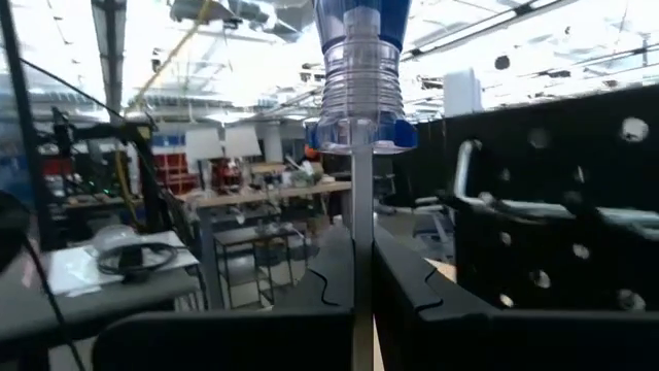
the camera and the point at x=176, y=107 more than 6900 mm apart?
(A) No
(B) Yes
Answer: A
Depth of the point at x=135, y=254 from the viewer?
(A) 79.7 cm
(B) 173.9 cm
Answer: A
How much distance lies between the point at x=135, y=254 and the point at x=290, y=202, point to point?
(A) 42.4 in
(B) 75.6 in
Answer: B
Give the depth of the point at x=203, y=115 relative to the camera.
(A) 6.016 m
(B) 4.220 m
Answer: B
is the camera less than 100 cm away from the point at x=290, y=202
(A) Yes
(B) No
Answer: B
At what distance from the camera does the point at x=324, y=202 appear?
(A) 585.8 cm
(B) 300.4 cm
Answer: B
